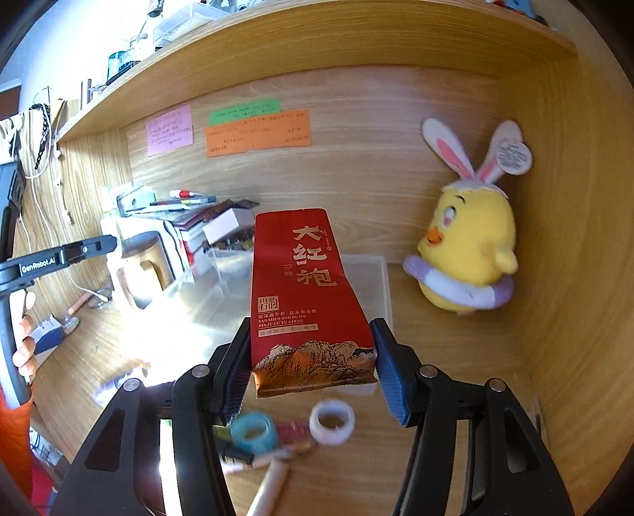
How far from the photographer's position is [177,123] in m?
0.387

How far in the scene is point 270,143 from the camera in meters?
0.382

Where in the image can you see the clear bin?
[369, 278]

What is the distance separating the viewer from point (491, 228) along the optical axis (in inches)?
8.69

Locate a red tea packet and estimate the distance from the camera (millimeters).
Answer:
[306, 301], 118 millimeters

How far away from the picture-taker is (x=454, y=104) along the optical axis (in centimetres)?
27.3

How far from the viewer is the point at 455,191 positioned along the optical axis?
0.265m

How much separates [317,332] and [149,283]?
0.341m

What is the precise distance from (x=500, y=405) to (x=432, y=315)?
0.913 ft

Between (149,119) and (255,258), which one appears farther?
(149,119)

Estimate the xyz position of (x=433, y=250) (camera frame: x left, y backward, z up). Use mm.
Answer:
(-152, -282, 16)

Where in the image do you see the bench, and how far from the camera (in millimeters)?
[456,357], 238 millimeters

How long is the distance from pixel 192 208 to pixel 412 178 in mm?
366

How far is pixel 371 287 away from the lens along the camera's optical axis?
1.078ft

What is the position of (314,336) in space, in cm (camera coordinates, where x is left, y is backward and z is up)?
(-0.1, -10.0, -3.1)

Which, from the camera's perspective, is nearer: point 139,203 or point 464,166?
point 464,166

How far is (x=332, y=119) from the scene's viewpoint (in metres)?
0.340

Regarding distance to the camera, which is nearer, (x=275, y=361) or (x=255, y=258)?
(x=275, y=361)

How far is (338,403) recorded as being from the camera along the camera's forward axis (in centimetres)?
19.1

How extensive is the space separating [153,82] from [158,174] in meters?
0.286
